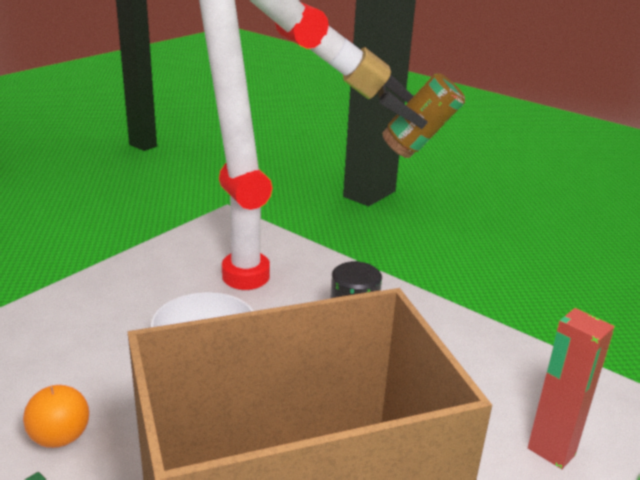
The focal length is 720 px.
* **lens-to-jar located at (428, 107) distance:** 121 cm
* **the box located at (569, 386) z distance from camera:** 83 cm
* **the surface at (219, 418) range from camera:** 80 cm
* **sensor-to-surface at (80, 395) distance:** 87 cm
* **farther object (the surface at (106, 154) | the surface at (403, 298)):** the surface at (106, 154)
